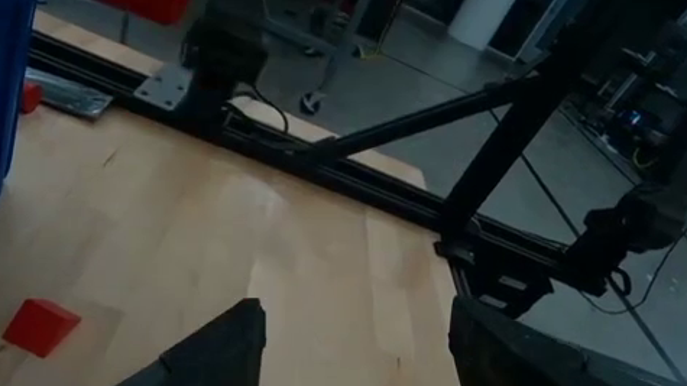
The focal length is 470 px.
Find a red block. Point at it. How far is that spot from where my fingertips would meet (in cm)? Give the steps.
Where the fingertips would meet: pixel (360, 320), depth ≈ 11.0 cm
Red block: pixel (42, 326), depth ≈ 30.6 cm
Forward = object depth − fingertip depth = 30.6 − 11.0 = 19.6 cm
Right of the fingertips ≈ -19.1 cm
Down from the fingertips ≈ 3.9 cm
Distance = √(forward² + right² + down²) = √(19.6² + (-19.1)² + 3.9²) = 27.6 cm
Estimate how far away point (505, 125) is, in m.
0.555
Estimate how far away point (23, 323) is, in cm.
30.5
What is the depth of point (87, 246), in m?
0.388
